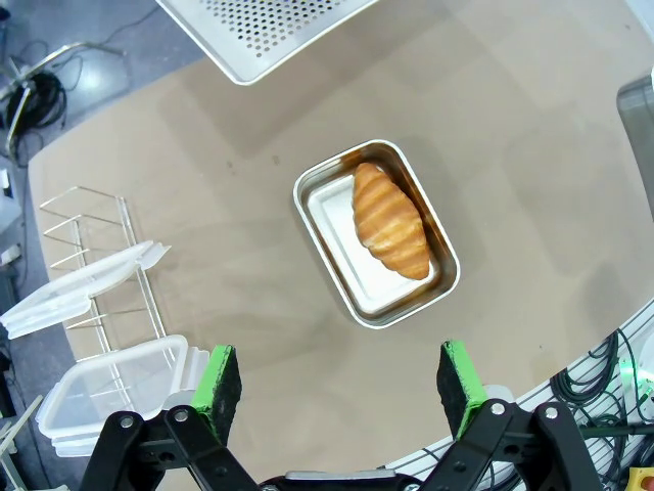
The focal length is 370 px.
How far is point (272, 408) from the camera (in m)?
0.419
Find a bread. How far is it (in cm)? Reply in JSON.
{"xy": [386, 217], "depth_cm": 39.0}
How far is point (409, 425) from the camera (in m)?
0.416
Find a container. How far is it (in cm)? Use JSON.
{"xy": [380, 297], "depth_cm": 42.7}
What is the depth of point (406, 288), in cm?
42.7
